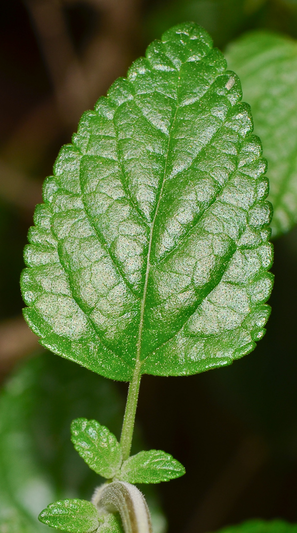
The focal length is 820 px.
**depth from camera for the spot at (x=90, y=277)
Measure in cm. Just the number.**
9.2

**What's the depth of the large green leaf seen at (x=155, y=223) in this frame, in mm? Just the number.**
92

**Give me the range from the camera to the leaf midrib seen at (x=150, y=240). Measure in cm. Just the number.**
9.2

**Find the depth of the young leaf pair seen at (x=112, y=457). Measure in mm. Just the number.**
92

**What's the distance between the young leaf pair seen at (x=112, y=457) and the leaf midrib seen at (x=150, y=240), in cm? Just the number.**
2.5

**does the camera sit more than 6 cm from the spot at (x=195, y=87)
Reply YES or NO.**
YES

